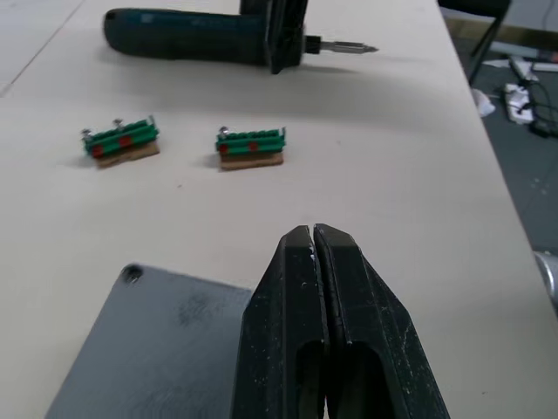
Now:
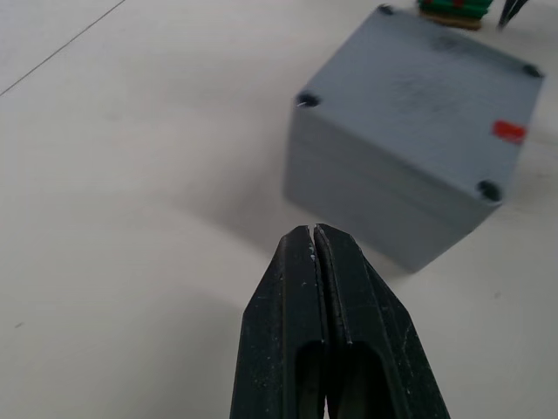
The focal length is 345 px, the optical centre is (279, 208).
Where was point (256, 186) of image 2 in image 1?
out of view
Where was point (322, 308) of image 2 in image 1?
on the gripper
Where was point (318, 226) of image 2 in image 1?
on the gripper
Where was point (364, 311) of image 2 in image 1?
on the gripper
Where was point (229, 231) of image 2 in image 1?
out of view
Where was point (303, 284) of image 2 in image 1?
on the gripper
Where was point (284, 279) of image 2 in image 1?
on the gripper
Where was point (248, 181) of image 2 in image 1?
out of view
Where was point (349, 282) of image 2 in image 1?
on the gripper
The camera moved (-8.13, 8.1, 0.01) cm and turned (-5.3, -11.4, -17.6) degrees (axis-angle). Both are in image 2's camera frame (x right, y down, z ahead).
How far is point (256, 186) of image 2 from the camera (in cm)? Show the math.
In image 1: out of view, so can't triangulate
Depth ~ 14.8 cm
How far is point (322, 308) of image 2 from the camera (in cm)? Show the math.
In image 1: it moves with the camera, so can't triangulate
Depth ~ 6.2 cm
